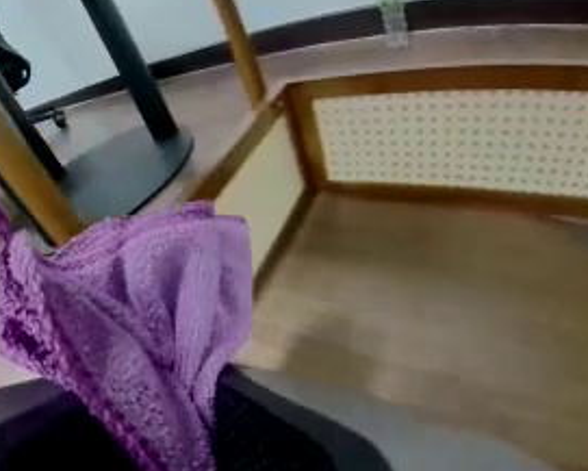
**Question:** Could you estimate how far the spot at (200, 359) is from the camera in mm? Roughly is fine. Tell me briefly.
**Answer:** Close to 88 mm.

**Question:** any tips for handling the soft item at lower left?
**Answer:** Pinch it firmly and keep loose folds from snagging on the wooden frame.

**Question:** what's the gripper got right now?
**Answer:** a purple cloth

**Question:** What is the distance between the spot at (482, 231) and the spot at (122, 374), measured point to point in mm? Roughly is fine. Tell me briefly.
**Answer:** ~381 mm

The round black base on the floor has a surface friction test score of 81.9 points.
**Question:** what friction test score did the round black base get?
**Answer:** 81.9 points

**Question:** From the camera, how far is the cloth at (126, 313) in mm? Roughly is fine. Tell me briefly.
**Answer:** 80 mm from the camera.

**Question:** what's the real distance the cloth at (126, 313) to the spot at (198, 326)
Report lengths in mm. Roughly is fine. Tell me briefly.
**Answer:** Straight line: 21 mm.

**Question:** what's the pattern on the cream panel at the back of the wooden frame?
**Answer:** rows of small dots

